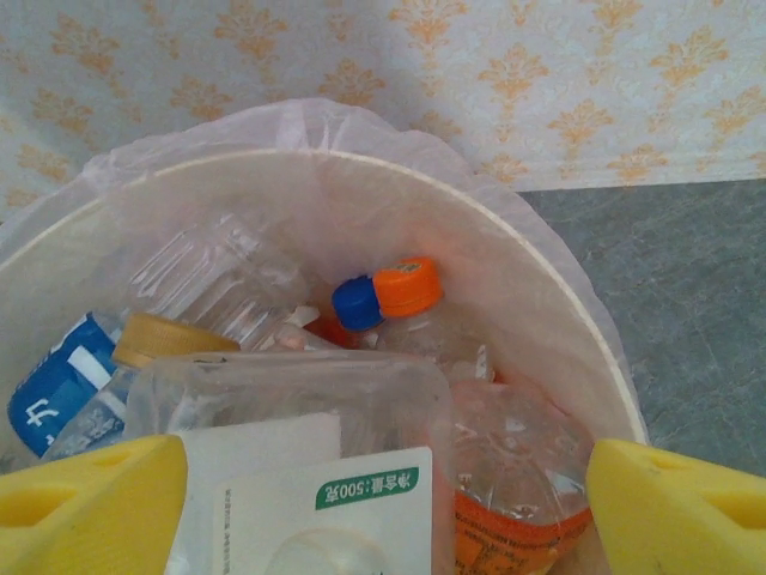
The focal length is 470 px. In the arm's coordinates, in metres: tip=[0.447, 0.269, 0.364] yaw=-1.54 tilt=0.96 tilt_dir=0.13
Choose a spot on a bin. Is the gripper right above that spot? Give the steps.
Bin: at (365, 194)
Spot straight below the gripper: (446, 521)
Error right in the picture ≈ -0.018 m
Error up in the picture ≈ 0.118 m
Picture right, in the arm's axes = (cos(yaw), sin(yaw)) = (cos(-1.54), sin(-1.54)) = (0.031, -1.000)
Picture up, in the arm's axes = (-sin(yaw), cos(yaw)) = (1.000, 0.031)
Move = error right * picture right + error up * picture up = -0.018 * (0.031, -1.000) + 0.118 * (1.000, 0.031) = (0.117, 0.022) m
New position = tip + move = (0.447, 0.269) + (0.117, 0.022) = (0.564, 0.291) m
Length of the move = sqrt(0.117^2 + 0.022^2) = 0.119 m
Lined up (within 0.02 m)? 0.119 >= 0.02, so no
